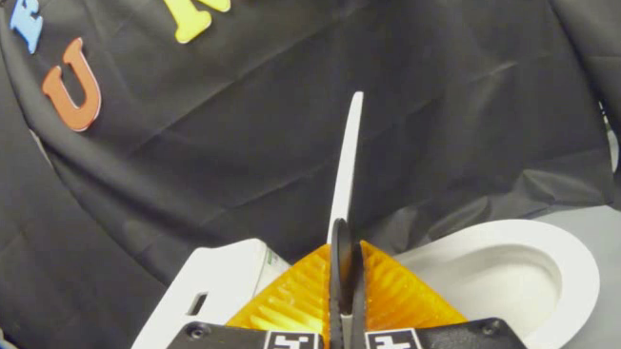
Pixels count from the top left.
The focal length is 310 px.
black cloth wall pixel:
(x=321, y=93)
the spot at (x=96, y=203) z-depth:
106.9 cm
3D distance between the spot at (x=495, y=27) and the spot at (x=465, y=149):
48.3 cm
